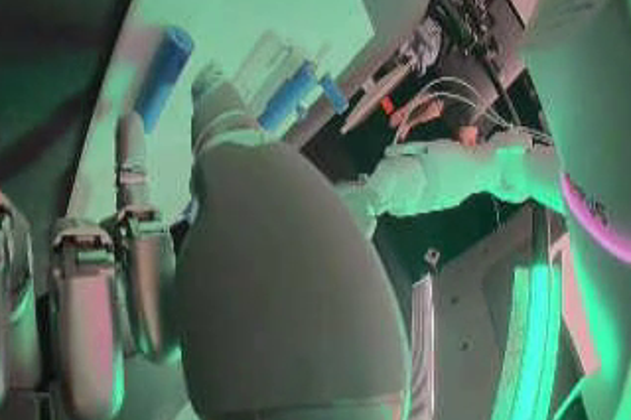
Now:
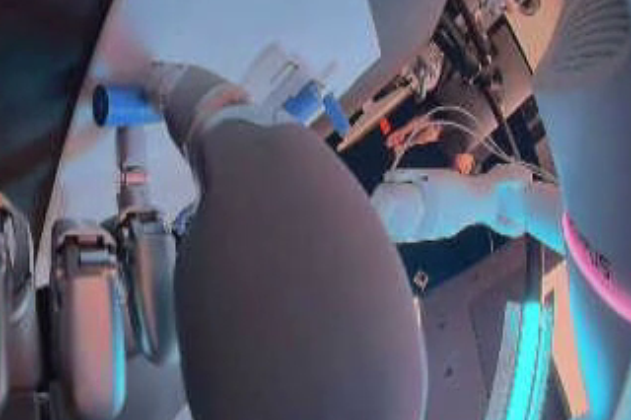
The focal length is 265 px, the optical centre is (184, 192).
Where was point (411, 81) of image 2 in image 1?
[410, 59]
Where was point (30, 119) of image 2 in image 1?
[54, 123]
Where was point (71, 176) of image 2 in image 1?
[92, 173]
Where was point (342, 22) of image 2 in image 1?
[332, 7]
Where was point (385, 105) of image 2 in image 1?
[386, 84]
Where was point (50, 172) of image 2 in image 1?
[70, 170]
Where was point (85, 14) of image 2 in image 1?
[101, 28]
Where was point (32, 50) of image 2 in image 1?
[56, 62]
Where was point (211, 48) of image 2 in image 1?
[212, 45]
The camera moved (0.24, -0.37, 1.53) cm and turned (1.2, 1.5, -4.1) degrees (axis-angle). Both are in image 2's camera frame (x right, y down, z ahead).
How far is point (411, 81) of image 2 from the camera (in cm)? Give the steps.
Match in image 1: (410, 59)
Lens distortion: too large to triangulate
Depth by eye ≈ 119.5 cm
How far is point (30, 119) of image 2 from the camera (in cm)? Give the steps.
Match in image 1: (54, 123)
Lens distortion: too large to triangulate
Depth by eye ≈ 10.4 cm
